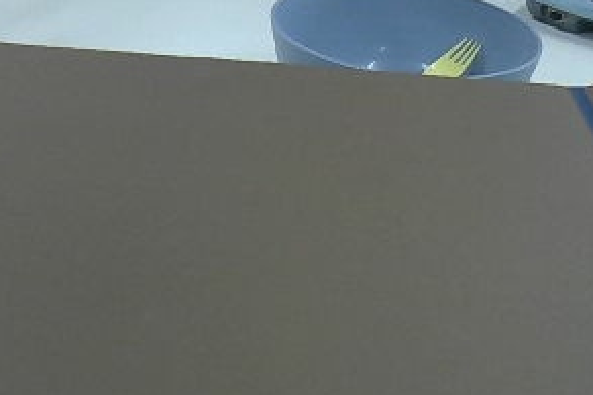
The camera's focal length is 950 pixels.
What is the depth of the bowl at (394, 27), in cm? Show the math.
Real size ≈ 19.6 cm
Edges: (271, 18), (539, 39)
Size in the image = sqrt((539 - 271)^2 + (39 - 18)^2) = 269 px
Distance = focal length * real size / size in the image = 950 * 19.6 / 269 = 69.2 cm
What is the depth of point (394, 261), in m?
0.415
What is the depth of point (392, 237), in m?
0.432
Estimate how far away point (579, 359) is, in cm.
37.6
